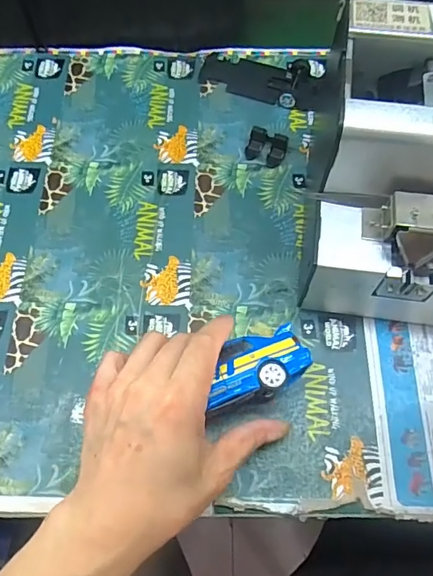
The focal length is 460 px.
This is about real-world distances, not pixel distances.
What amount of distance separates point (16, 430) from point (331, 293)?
0.871ft

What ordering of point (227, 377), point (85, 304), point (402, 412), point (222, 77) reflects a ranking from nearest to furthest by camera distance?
point (227, 377) < point (402, 412) < point (85, 304) < point (222, 77)

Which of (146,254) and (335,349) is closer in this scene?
(335,349)

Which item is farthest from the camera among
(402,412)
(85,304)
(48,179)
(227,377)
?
(48,179)

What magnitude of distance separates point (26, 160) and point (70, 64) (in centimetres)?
13.1

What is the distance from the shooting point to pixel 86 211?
420 millimetres

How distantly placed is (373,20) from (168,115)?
0.221 meters

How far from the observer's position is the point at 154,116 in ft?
1.520

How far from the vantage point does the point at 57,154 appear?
0.445 meters

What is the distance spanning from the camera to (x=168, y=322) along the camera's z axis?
373mm

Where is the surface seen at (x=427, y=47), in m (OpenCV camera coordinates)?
(0.138, -0.158, 0.303)

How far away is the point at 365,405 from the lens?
344 millimetres

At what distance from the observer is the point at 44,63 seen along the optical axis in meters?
0.495

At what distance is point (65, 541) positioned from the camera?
0.250m

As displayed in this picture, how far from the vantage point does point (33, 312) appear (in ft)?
1.242

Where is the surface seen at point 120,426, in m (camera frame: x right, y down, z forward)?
(-0.055, 0.078, 0.261)

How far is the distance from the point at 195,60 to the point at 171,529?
1.471 ft

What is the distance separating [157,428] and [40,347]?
0.533 feet

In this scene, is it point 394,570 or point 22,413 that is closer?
point 22,413

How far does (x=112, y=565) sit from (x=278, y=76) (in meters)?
0.457

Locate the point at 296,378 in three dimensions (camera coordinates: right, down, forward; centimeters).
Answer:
(6.1, 6.9, 35.0)

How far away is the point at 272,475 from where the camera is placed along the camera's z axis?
325 millimetres

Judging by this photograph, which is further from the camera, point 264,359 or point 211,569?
point 211,569
